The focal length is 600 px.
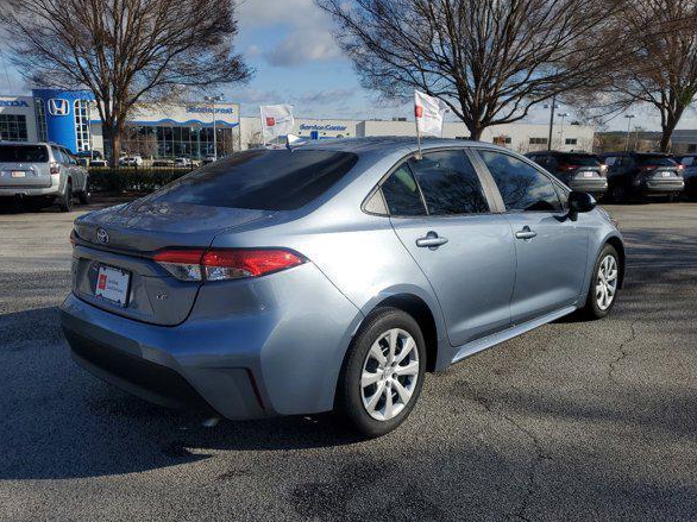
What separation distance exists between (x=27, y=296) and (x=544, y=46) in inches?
615

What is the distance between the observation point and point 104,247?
3107mm

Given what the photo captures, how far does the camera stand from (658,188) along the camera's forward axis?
18.4 m

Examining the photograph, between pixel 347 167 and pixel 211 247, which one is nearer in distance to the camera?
pixel 211 247

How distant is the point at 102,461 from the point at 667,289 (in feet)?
20.3

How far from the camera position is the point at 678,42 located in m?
23.3

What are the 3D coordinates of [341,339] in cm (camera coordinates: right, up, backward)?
(-3, -38, -293)

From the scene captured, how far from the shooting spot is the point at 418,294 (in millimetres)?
3306

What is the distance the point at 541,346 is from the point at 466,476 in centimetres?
215

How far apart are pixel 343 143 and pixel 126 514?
2.47 metres

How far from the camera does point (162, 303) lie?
2.79 m

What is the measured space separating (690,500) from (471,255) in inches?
66.0

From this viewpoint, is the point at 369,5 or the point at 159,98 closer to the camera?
the point at 369,5

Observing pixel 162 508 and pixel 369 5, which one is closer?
pixel 162 508

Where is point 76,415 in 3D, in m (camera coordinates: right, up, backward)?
(-1.58, -0.90, -3.47)

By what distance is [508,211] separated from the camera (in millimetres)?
4205

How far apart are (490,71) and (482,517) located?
56.9ft

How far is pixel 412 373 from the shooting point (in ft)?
11.1

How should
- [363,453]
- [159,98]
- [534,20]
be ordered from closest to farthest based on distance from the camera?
[363,453]
[534,20]
[159,98]

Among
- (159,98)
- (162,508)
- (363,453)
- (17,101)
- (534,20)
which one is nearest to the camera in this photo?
(162,508)

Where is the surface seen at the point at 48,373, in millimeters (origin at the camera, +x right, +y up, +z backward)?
(-2034, -765, -4036)

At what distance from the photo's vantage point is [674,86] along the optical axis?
2634 centimetres

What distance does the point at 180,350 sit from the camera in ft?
8.83
